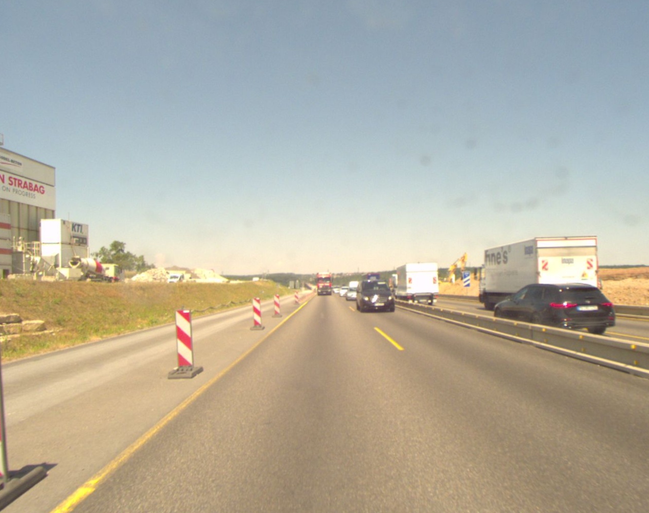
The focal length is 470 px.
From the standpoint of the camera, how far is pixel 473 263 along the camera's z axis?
44.8 metres

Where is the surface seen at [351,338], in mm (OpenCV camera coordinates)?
(837, 2576, 14306)

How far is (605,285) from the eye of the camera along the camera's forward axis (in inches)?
717

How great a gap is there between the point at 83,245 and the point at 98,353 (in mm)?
54298

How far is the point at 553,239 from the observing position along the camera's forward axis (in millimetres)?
18385

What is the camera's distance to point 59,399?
7269 mm

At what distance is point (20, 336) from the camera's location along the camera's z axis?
54.0ft

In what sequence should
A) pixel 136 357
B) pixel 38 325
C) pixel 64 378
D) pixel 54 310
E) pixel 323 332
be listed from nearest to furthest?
1. pixel 64 378
2. pixel 136 357
3. pixel 323 332
4. pixel 38 325
5. pixel 54 310

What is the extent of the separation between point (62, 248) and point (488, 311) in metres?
51.1

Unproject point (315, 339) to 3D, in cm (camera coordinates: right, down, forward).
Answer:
(-28, 262, 1443)

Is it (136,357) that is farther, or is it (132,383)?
(136,357)

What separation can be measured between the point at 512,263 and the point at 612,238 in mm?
4376

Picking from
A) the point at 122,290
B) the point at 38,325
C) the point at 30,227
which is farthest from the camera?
the point at 30,227

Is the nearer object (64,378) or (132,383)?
(132,383)

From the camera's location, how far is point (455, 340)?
43.8ft

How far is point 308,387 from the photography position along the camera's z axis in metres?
7.63

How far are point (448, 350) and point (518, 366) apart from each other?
2556 mm

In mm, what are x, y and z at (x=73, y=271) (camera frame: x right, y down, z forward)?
(-28091, 1801, 52142)

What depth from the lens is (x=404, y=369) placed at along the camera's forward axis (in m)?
9.04

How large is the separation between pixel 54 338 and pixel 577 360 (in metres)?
17.8

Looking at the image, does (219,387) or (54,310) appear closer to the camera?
(219,387)

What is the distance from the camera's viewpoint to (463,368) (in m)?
8.92

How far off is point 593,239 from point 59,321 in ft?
72.5
